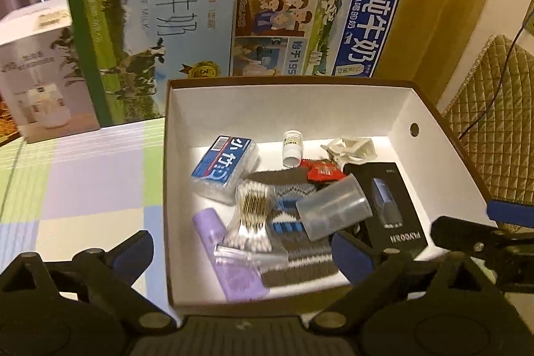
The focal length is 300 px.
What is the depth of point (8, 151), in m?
0.376
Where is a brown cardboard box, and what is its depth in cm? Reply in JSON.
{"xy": [291, 81], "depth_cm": 35.0}
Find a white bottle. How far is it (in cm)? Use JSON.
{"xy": [292, 147], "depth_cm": 39.4}
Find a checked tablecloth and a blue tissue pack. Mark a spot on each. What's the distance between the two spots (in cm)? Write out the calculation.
Checked tablecloth: pixel (49, 196), depth ≈ 34.3 cm
Blue tissue pack: pixel (224, 168), depth ≈ 34.5 cm
Gap in the image plane ≈ 24.3 cm
Depth gap = 34.5 - 34.3 = 0.2 cm
Distance = √(gap in the image plane² + depth gap²) = √(24.3² + 0.2²) = 24.3 cm
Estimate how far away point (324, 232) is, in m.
0.304
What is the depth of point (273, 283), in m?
0.291
